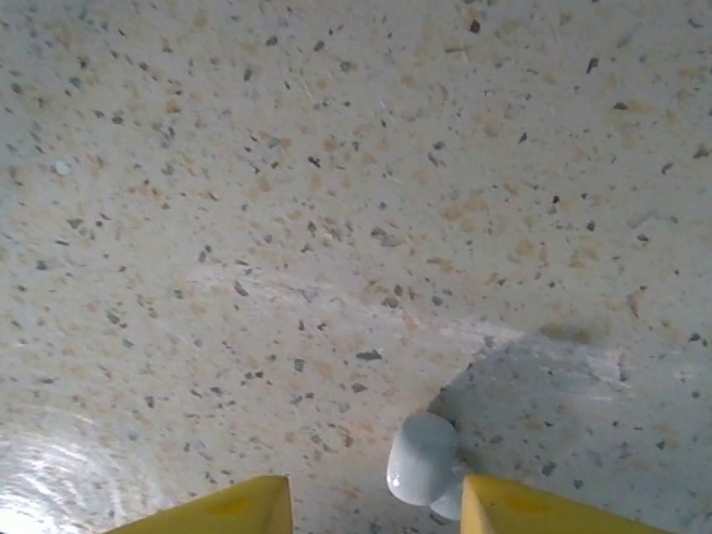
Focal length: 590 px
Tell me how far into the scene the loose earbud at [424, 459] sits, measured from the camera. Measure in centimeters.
12.9 cm
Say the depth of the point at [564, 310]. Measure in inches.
4.7 in
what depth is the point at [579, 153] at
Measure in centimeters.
10.9 cm
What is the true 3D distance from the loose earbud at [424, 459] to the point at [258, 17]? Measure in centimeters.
10.0 cm
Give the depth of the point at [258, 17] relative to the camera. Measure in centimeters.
11.8 cm
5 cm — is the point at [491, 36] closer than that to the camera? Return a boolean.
False
